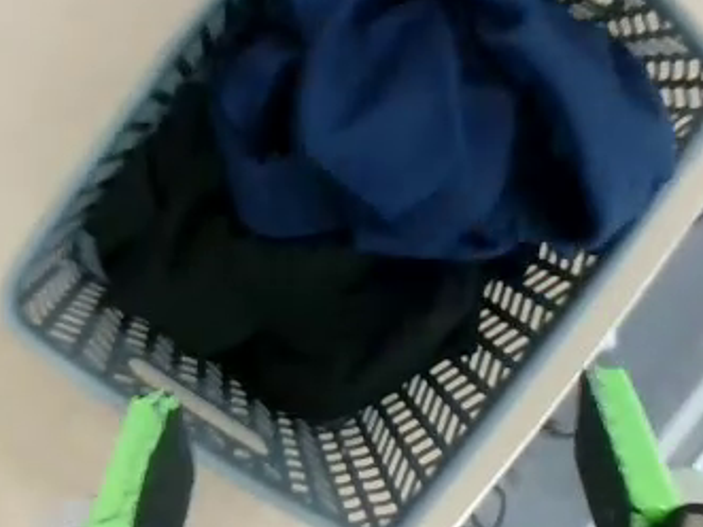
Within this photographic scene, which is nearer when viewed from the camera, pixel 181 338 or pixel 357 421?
pixel 181 338

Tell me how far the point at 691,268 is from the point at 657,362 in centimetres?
21.5

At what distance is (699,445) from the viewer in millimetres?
1582

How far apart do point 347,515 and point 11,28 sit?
316 millimetres

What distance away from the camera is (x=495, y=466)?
0.509m

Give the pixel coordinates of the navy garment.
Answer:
(425,98)

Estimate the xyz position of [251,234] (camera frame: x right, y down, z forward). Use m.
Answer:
(-0.045, -0.013, 0.347)

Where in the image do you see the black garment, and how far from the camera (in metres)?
(266, 300), 0.365 metres

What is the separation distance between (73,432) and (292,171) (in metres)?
0.237

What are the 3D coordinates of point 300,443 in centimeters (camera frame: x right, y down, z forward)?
(-2.8, 9.8, 41.5)

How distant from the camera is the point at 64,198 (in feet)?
0.984

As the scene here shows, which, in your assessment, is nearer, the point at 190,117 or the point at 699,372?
the point at 190,117

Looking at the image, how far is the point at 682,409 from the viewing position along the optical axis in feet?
5.295

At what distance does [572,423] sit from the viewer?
1.564m

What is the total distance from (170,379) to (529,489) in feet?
4.420

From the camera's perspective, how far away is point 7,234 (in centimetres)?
41.6

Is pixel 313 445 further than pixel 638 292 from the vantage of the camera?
No

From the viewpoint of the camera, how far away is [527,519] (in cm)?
157.7

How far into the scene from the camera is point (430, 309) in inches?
15.53
